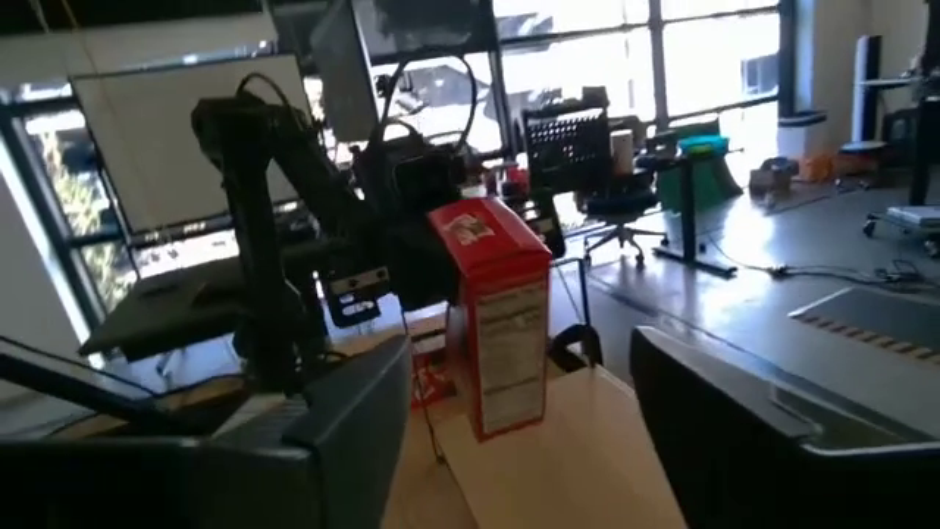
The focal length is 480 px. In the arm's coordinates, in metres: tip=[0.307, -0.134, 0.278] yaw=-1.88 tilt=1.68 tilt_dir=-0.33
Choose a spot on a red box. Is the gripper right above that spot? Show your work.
Red box: pixel (497, 315)
Spot straight below the gripper: below the image
Gap right in the image ≈ -0.008 m
Gap up in the image ≈ 0.110 m
Image right, in the arm's axes = (cos(yaw), sin(yaw)) = (cos(-1.88), sin(-1.88)) = (-0.304, -0.953)
Image up, in the arm's axes = (-sin(yaw), cos(yaw)) = (0.953, -0.304)
Move = gap right · image right + gap up · image up = -0.008 · (-0.304, -0.953) + 0.110 · (0.953, -0.304) = (0.107, -0.026) m
Goal = tip + move = (0.307, -0.134) + (0.107, -0.026) = (0.414, -0.160) m
Distance to move = √(0.107² + (-0.026)²) = 0.110 m
Lined up (within 0.02 m)? 0.110 ≥ 0.02, so no
